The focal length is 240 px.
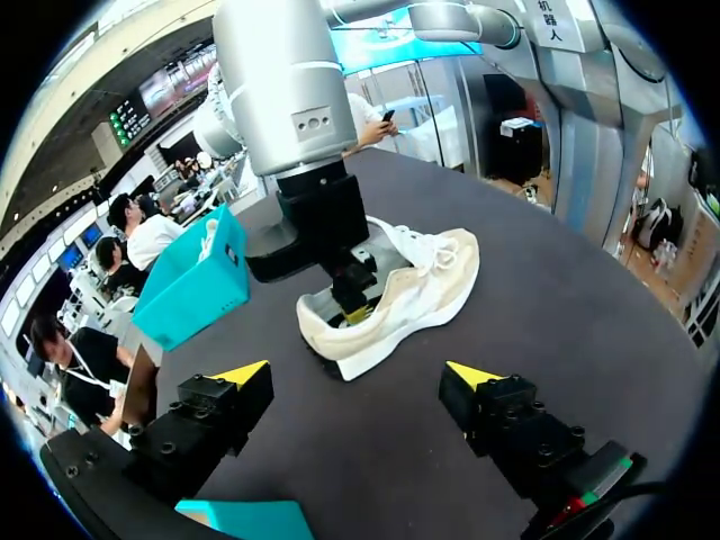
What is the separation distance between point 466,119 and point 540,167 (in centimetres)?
98.0

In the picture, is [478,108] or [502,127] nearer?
[478,108]

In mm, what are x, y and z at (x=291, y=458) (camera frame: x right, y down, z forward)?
(-85, 237, 233)

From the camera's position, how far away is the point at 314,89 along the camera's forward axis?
12.4 centimetres

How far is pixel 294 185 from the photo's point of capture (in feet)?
0.56

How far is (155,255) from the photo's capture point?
1070 millimetres

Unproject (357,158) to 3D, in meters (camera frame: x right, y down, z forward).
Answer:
(-0.002, -0.507, 0.942)

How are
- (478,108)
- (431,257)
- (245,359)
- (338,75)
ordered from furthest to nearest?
1. (478,108)
2. (245,359)
3. (431,257)
4. (338,75)

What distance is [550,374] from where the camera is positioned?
7.98 inches

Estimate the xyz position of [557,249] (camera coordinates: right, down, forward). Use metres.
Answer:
(0.361, -0.048, 0.317)

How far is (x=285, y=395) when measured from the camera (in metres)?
0.31

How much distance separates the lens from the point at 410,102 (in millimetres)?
1942

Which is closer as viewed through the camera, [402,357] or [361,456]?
[361,456]

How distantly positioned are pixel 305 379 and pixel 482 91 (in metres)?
2.10

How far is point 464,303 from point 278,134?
312 mm

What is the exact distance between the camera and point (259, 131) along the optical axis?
0.447 ft

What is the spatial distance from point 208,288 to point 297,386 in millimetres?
286

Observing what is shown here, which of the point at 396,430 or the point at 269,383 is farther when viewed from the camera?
the point at 396,430

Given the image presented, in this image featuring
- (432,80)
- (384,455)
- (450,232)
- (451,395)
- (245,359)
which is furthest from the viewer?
(432,80)

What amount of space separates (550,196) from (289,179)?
2.22 metres

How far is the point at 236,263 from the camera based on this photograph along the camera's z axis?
52.0 cm

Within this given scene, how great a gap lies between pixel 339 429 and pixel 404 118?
3.59 metres

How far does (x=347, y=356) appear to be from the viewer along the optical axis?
0.896 feet
